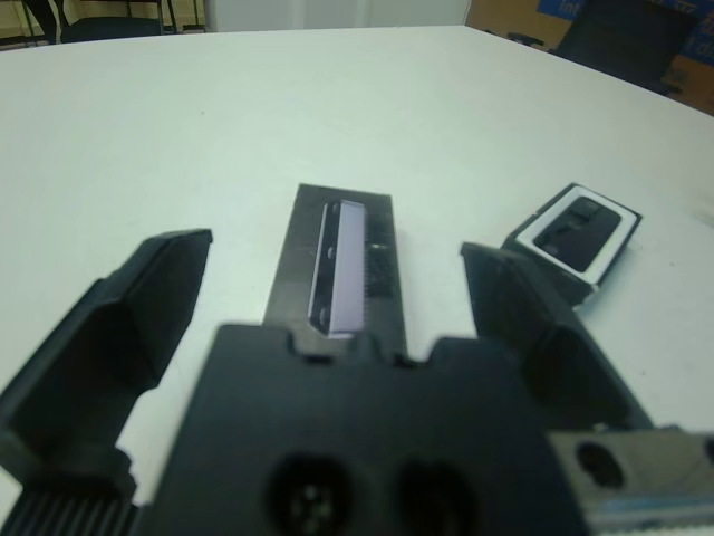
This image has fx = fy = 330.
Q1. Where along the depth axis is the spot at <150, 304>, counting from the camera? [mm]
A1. 77 millimetres

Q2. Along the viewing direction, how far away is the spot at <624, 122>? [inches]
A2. 17.1 inches

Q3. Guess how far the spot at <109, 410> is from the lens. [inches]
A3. 2.6 inches

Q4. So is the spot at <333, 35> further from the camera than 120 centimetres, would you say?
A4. no

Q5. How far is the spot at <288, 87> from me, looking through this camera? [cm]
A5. 36.9 centimetres

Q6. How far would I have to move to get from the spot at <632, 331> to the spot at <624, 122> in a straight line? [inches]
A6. 16.5 inches

